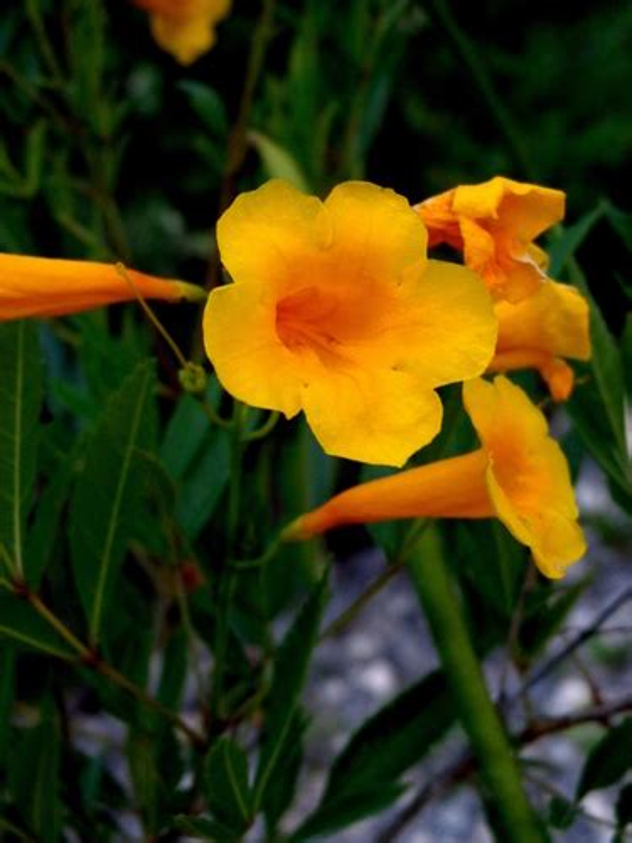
- What depth would a depth sensor at the camera report for the elongated flower tube at column 479, row 484?
- 32.4 cm from the camera.
- How far apart are the green leaf at column 108, row 494 and the green stem at column 228, row 567 in real space, point to point?
- Approximately 2.5 cm.
